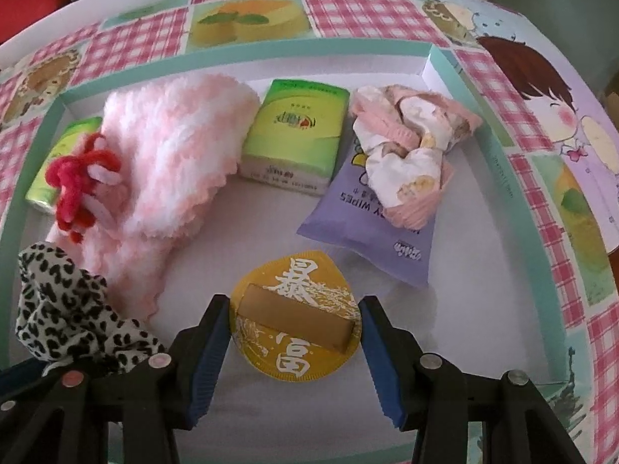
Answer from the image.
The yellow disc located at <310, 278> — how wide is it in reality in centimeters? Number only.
4.8
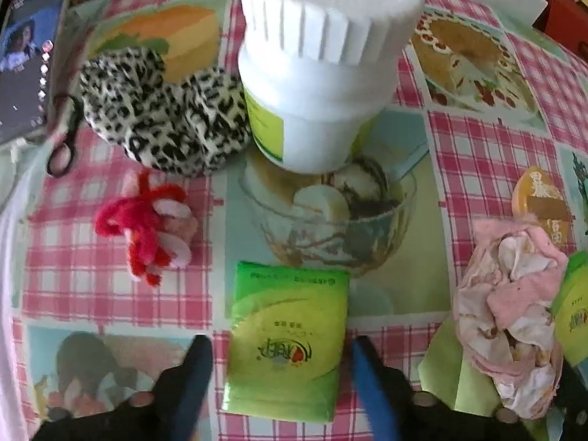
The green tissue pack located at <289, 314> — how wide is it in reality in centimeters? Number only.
4.3
